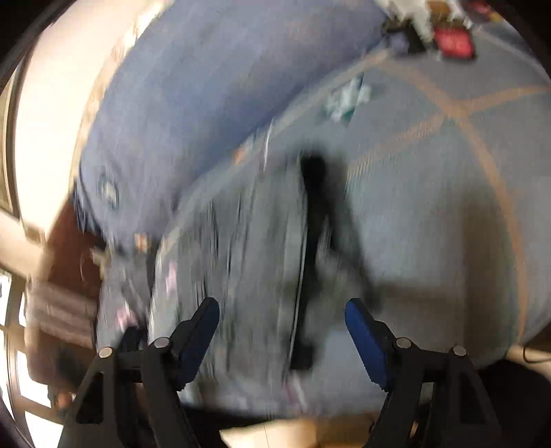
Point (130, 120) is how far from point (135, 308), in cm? 51.4 cm
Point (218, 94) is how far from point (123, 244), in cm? 61.3 cm
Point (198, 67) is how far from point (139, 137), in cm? 22.4 cm
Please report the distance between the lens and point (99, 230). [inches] 25.5 in
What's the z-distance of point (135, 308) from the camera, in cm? 49.9 cm
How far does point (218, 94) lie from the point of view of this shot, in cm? 33.8 cm
